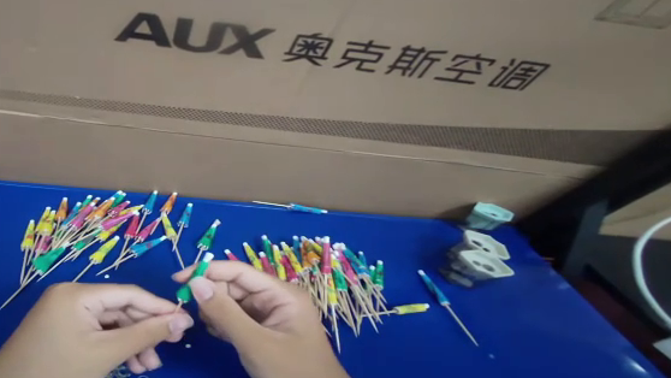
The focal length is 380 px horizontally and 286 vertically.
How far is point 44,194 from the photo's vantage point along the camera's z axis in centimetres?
37.9

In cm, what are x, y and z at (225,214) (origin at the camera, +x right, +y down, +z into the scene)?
(-12.7, 4.5, 47.9)

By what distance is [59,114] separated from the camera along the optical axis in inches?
12.46

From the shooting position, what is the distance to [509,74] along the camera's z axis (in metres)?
0.45

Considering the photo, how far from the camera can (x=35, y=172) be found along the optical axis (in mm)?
371

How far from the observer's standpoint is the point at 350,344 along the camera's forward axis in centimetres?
41.1

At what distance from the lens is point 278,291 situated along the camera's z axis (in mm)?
286

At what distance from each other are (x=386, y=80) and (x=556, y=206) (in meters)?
0.39

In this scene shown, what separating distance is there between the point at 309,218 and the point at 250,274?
10.29 inches

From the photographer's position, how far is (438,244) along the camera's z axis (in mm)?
608

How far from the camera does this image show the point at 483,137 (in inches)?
20.67

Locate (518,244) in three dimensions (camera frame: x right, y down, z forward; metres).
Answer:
(0.214, 0.091, 0.680)

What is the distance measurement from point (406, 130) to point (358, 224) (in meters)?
0.18

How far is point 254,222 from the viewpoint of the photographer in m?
0.49

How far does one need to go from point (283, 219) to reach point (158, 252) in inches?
6.99

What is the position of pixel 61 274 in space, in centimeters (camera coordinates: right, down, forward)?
(-25.0, 11.8, 31.9)
